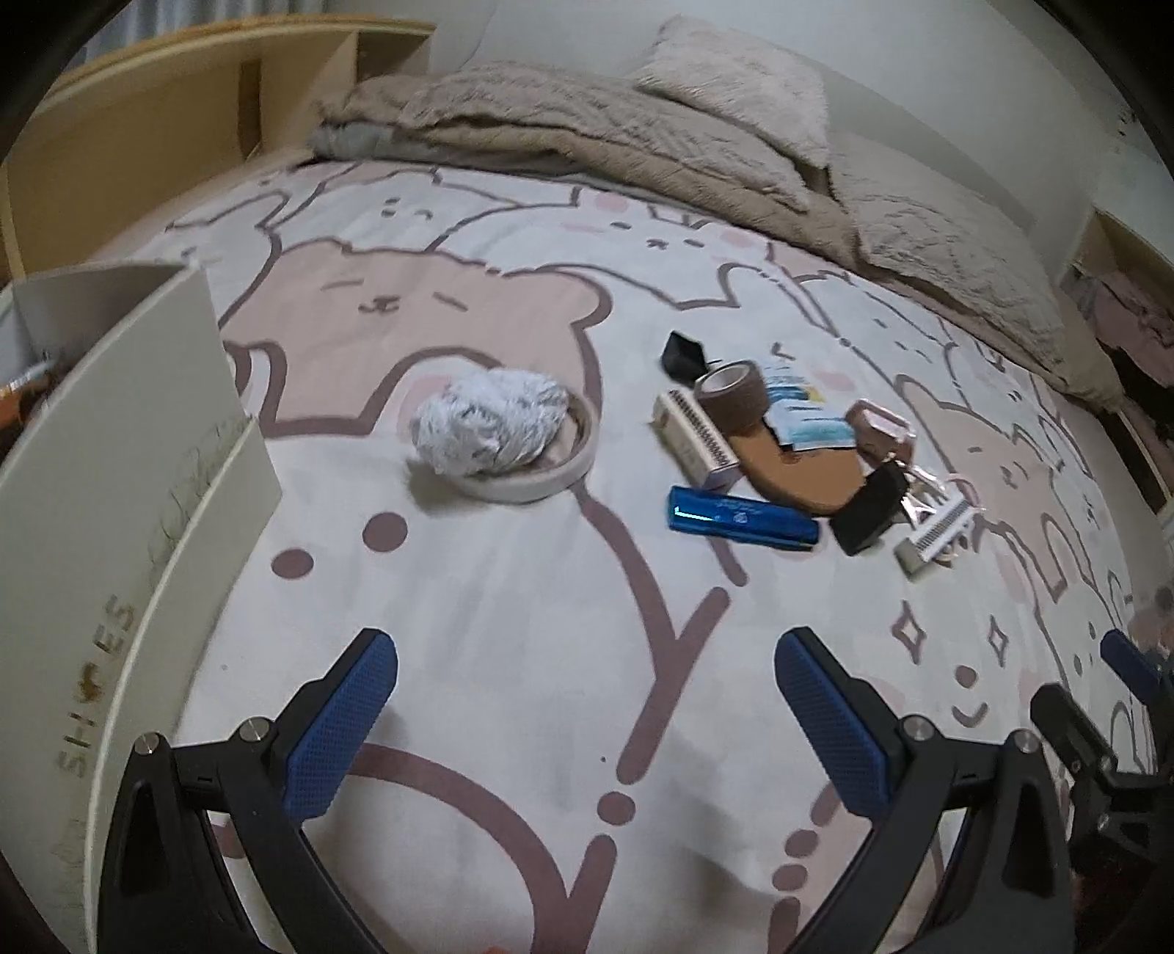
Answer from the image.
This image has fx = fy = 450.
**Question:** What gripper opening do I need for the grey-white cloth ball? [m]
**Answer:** 0.049 m

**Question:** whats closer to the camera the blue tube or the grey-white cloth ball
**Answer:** the grey-white cloth ball

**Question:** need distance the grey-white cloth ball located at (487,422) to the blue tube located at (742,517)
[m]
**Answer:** 0.124 m

